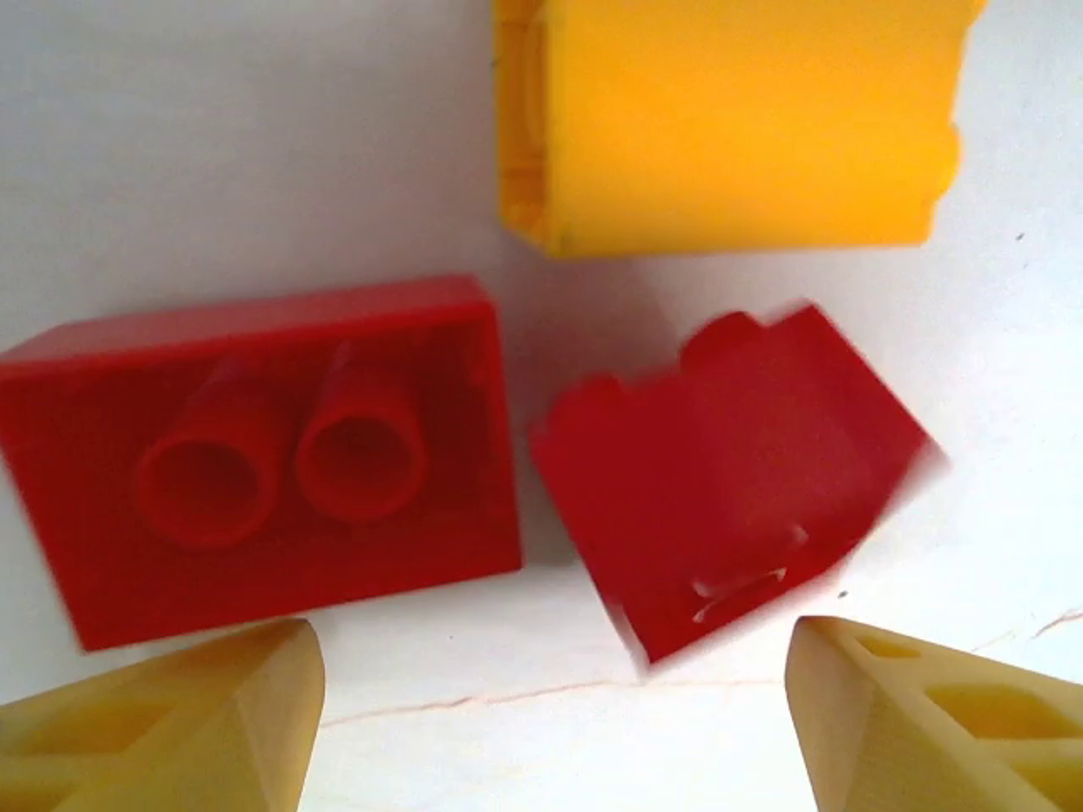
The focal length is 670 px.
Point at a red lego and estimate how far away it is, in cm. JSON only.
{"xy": [366, 466], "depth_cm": 7.3}
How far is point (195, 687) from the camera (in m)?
0.072
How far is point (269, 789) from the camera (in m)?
0.079
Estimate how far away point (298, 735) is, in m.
0.088
